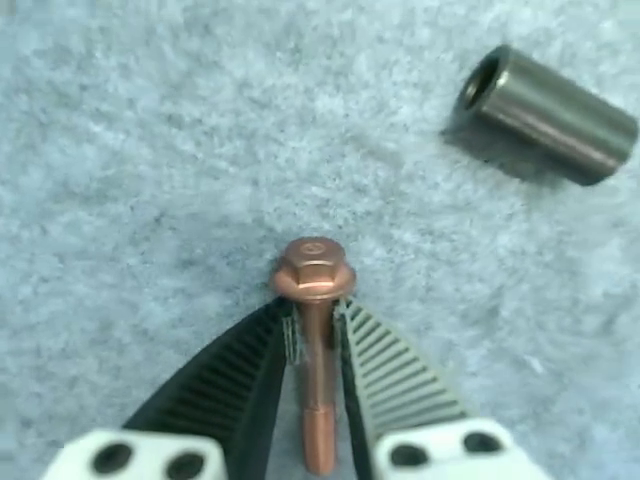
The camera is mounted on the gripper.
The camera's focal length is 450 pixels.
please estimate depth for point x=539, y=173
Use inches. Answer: 4.5 inches.
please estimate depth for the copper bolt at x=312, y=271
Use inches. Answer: 4.1 inches.
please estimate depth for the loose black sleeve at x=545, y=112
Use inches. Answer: 3.7 inches.
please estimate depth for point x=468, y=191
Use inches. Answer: 4.5 inches.
